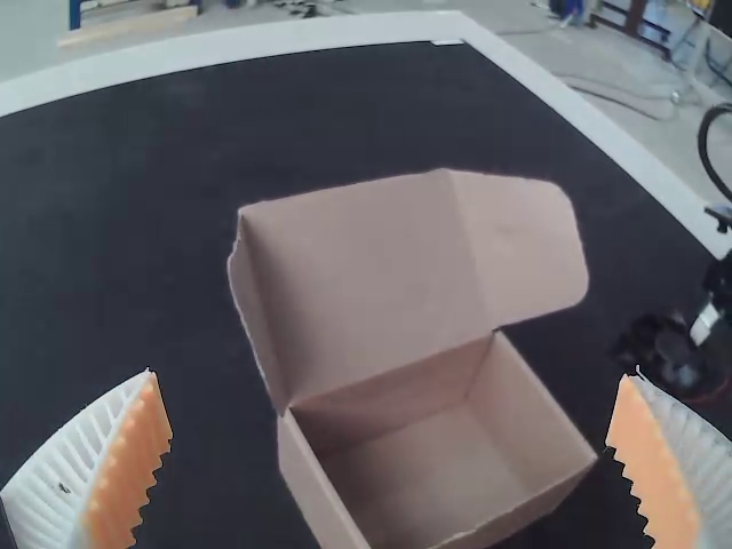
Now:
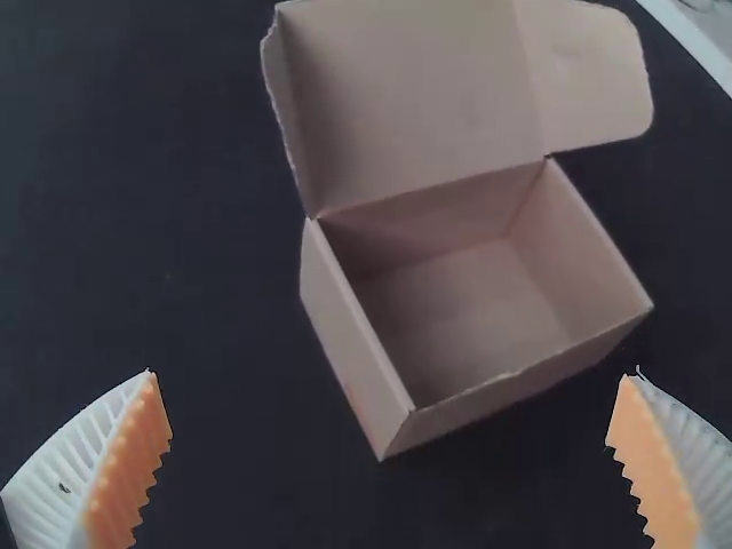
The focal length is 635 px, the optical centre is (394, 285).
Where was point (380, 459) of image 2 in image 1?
out of view
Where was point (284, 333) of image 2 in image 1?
[266, 503]
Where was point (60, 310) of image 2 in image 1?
hidden
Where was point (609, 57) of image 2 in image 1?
[545, 232]
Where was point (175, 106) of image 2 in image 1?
[152, 291]
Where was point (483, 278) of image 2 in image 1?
[444, 444]
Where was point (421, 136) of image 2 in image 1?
[376, 326]
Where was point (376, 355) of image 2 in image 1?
[347, 524]
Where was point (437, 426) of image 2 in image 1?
out of view
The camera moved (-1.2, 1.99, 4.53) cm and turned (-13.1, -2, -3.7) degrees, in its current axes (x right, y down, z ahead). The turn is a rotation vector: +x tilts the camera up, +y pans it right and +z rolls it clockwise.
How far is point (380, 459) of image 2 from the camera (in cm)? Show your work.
Same point in image 1: out of view, so can't triangulate
Depth by eye ~ 36.4 cm
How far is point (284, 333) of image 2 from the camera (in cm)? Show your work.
Same point in image 1: (266, 503)
Lens distortion: too large to triangulate
Depth by eye ~ 40.2 cm
